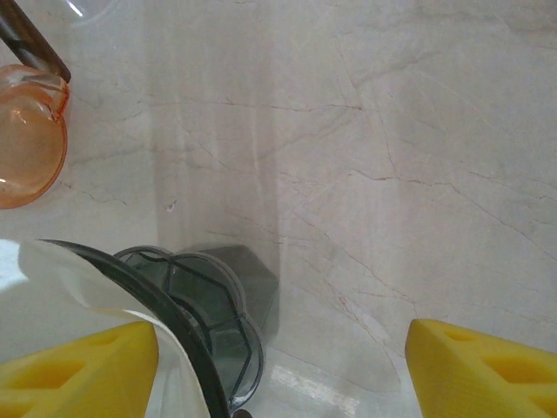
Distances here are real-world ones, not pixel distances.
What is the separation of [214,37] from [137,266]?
0.193 meters

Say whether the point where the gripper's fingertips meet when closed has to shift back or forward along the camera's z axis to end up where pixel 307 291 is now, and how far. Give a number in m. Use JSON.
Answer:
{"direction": "forward", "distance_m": 0.155}

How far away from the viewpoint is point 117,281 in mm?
86

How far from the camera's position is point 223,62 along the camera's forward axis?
26.4 cm

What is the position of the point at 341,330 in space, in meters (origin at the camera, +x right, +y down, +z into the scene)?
(0.048, 0.086, 0.243)

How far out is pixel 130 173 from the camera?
27.0 cm

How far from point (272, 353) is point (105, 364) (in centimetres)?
19.8

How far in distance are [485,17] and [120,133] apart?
11.20 inches

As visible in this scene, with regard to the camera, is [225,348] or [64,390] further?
[225,348]

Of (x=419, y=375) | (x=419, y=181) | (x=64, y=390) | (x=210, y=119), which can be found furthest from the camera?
(x=210, y=119)

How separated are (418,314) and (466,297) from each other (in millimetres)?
34

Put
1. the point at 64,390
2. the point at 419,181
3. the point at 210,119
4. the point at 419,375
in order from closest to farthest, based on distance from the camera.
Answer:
the point at 64,390 < the point at 419,375 < the point at 419,181 < the point at 210,119

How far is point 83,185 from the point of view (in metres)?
0.275

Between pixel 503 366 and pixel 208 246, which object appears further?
pixel 208 246

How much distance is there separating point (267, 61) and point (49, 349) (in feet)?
0.782

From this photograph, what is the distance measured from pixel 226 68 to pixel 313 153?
0.095 metres

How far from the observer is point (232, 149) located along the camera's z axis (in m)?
0.260

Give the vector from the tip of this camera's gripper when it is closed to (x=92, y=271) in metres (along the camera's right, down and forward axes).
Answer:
(-0.048, -0.020, -0.006)

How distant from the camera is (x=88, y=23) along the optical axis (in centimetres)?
28.1

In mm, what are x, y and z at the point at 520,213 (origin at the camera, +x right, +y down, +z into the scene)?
(168, 2, 231)

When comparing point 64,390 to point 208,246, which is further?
point 208,246

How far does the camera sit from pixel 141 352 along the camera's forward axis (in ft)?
0.276

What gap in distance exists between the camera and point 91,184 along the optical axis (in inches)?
10.79

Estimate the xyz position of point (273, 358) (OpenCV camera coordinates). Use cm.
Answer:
(-0.1, 10.8, 24.9)

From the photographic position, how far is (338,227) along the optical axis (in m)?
0.247

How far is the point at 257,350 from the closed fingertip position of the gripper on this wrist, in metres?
0.072

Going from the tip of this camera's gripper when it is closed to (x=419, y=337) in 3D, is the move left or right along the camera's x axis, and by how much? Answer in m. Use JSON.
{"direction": "right", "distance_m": 0.035}
